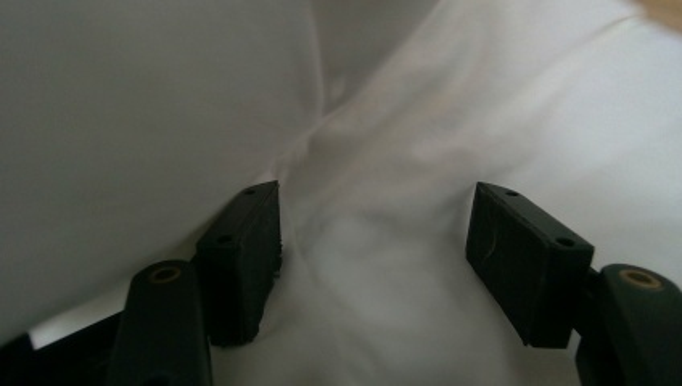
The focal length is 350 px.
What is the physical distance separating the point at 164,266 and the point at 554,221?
0.279 feet

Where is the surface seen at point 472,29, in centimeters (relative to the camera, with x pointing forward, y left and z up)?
(15.9, -6.0, 7.5)

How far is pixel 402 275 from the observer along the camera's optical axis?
0.335ft

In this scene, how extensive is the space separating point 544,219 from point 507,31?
0.113m

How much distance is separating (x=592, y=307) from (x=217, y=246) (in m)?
0.075

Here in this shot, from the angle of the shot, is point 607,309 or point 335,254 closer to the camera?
point 607,309

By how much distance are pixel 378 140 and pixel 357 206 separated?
32 millimetres

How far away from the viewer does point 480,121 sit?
0.133m

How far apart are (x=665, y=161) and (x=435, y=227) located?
0.069 meters

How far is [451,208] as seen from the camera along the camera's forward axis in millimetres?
115

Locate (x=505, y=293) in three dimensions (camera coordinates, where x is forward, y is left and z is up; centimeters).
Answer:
(8.3, -4.0, -2.4)

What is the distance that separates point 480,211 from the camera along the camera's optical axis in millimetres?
96

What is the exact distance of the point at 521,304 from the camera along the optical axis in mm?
77

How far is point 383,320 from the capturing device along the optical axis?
0.093 meters

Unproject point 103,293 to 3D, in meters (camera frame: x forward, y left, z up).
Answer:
(0.089, 0.061, -0.026)

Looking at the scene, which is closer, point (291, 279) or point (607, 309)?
point (607, 309)

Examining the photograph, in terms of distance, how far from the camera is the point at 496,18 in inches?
6.25

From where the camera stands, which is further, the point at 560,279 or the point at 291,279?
the point at 291,279

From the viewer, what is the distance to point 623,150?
110 mm

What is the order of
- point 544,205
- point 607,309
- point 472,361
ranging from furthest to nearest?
1. point 544,205
2. point 472,361
3. point 607,309

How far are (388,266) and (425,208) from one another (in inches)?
0.94

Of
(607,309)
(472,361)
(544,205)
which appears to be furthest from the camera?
(544,205)

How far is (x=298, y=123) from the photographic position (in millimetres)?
140
